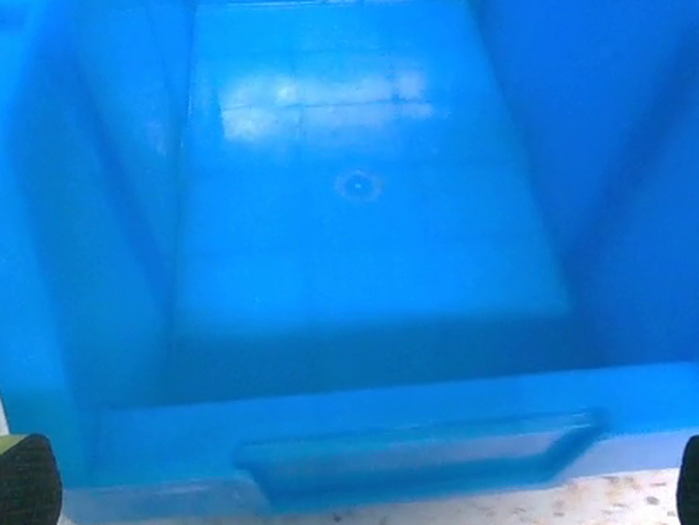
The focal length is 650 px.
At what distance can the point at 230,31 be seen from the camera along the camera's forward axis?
0.278m

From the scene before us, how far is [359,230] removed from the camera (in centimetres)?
22.2

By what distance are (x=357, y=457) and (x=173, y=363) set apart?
80 millimetres

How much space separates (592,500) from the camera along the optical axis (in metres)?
0.177

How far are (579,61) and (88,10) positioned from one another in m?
0.135

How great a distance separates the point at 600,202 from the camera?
18.2 centimetres

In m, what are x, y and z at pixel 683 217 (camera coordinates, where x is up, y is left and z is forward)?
(0.010, -0.075, 0.144)

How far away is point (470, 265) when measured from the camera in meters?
0.215

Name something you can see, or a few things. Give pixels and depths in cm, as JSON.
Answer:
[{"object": "tray", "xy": [24, 168], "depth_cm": 10.4}]

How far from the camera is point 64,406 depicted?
0.118m

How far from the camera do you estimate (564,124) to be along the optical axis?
0.203 meters

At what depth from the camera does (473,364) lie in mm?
196

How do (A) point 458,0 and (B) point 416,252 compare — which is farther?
(A) point 458,0

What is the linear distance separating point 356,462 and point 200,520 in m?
0.061

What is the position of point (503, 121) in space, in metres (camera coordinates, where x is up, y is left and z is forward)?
(0.055, -0.060, 0.250)

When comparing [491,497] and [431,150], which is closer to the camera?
[491,497]

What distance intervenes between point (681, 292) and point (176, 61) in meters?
0.182

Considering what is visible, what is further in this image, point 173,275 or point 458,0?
point 458,0
